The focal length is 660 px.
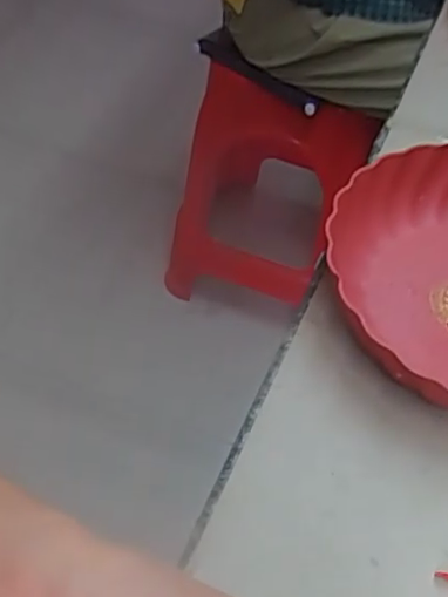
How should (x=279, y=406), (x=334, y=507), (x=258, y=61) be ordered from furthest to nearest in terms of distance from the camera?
(x=258, y=61) → (x=279, y=406) → (x=334, y=507)

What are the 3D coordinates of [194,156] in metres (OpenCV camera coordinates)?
(-0.054, -0.251, 1.303)

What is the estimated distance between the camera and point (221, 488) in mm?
384

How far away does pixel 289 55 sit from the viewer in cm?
99.0

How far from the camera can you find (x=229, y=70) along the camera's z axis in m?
1.116

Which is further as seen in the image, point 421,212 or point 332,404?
point 421,212

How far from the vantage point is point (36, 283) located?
175.7cm

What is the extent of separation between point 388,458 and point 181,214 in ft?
3.426

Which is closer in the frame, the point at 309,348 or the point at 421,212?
the point at 309,348

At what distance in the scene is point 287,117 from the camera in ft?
3.541

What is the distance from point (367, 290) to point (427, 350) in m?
0.063

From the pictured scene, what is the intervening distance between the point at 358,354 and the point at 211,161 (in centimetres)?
88.9

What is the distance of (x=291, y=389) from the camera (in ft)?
1.396

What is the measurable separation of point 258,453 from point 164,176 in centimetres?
117.7

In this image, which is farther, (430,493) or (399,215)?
(399,215)

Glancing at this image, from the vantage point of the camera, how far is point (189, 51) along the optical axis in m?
1.194

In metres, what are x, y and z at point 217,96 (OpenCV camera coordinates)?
(-0.009, -0.321, 1.179)

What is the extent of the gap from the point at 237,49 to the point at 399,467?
0.820 meters

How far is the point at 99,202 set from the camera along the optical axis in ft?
5.467

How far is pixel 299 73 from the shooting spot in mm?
999

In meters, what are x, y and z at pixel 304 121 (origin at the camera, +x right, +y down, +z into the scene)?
(0.122, -0.256, 1.064)

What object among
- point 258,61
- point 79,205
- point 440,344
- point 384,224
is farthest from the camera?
point 79,205

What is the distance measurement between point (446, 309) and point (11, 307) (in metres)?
1.578
